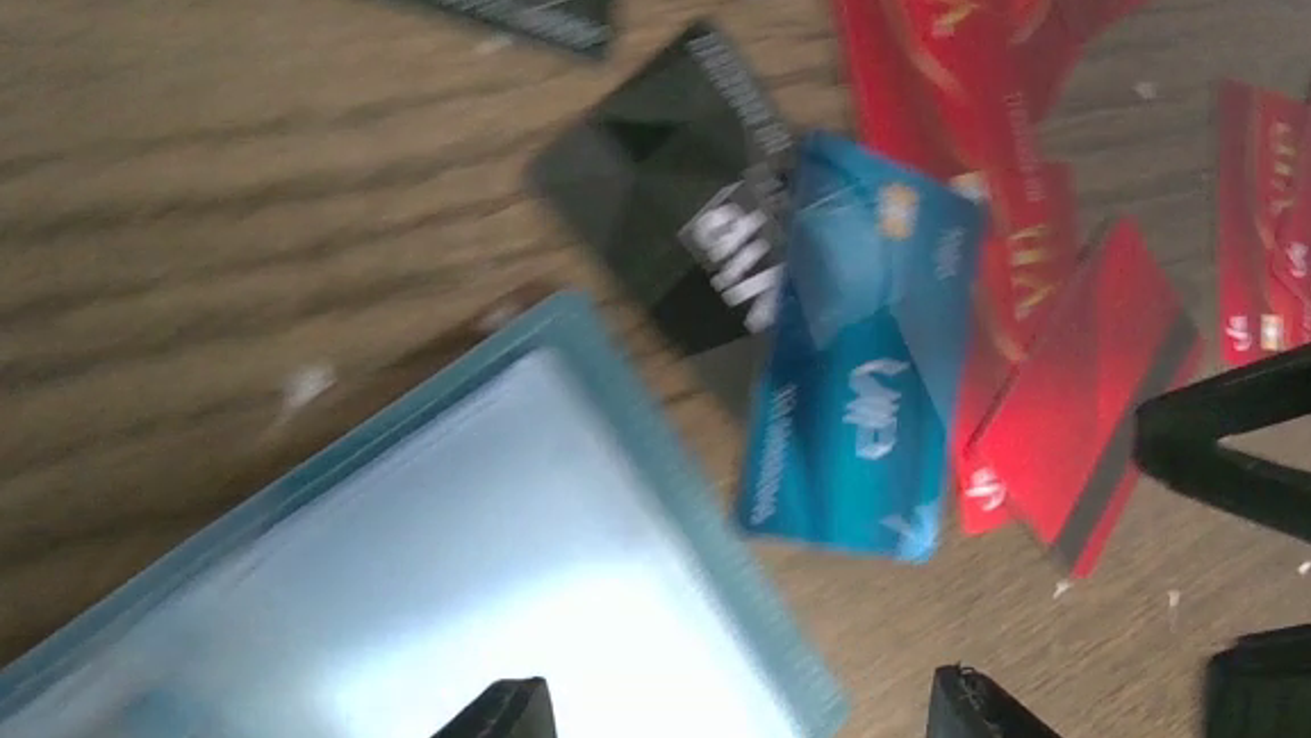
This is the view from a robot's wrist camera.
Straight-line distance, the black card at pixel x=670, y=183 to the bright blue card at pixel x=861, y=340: 54 millimetres.
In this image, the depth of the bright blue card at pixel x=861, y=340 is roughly 194 millimetres.
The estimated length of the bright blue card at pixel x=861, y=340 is 85 millimetres.
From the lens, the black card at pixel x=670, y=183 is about 171 millimetres away.
